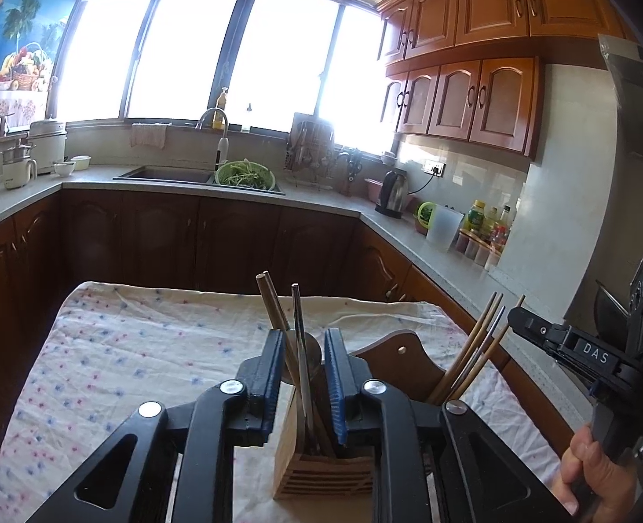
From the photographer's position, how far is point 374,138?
6.024ft

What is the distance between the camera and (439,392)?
204mm

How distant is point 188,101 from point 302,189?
3.292ft

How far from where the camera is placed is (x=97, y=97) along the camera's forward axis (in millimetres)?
1119

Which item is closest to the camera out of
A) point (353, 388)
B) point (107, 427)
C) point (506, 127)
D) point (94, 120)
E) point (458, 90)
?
point (353, 388)

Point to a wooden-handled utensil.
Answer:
(270,300)

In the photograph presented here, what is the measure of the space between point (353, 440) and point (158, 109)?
6.485 ft

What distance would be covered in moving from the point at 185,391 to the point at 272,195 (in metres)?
0.973

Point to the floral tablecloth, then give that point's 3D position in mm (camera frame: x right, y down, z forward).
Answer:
[138, 344], at (-259, 118, 311)

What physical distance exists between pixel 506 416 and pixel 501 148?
0.896 meters

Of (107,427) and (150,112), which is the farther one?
(150,112)

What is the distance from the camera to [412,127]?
4.290ft

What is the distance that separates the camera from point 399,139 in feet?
6.201

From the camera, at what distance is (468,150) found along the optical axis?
1.151m

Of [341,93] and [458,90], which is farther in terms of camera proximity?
[341,93]

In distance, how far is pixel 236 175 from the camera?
1.283 m

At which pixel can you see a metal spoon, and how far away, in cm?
[301,353], 13.3 cm

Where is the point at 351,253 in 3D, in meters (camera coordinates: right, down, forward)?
(0.142, -0.039, 1.281)

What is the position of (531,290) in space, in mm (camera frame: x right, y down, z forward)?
(710, 92, 708)

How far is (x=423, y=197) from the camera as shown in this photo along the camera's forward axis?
1607mm
